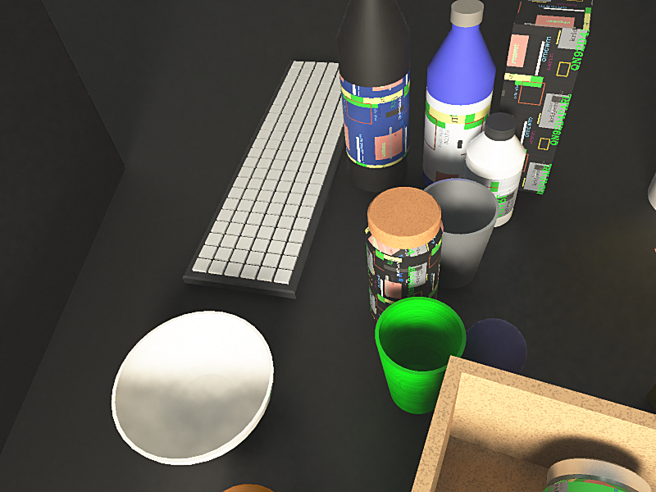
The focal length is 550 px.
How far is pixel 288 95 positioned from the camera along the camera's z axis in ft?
2.620

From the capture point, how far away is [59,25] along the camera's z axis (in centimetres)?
105.1

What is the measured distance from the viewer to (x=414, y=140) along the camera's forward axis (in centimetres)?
73.0

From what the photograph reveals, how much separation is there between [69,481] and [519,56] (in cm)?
57.0

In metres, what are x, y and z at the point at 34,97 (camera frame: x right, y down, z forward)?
(-0.301, -0.153, 0.561)

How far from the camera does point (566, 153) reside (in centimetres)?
68.6

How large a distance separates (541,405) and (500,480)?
10.6 centimetres

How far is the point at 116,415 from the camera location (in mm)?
464

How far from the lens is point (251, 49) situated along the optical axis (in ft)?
3.027

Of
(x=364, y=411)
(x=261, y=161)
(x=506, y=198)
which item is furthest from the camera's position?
(x=261, y=161)

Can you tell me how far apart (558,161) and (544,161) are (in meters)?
0.083

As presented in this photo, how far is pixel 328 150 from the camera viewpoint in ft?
2.324

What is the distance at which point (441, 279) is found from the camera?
562 millimetres

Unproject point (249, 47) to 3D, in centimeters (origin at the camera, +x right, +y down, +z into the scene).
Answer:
(-13.3, -33.8, 92.8)

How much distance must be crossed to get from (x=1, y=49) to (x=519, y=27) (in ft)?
1.592

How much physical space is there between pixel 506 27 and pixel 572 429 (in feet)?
2.330

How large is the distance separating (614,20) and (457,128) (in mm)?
488

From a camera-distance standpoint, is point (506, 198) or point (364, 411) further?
point (506, 198)

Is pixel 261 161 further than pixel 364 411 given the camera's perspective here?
Yes

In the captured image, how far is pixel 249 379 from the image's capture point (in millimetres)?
518

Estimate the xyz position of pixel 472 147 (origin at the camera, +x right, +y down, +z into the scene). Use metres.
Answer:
(0.151, -0.103, 0.569)

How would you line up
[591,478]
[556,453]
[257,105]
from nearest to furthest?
[591,478] < [556,453] < [257,105]
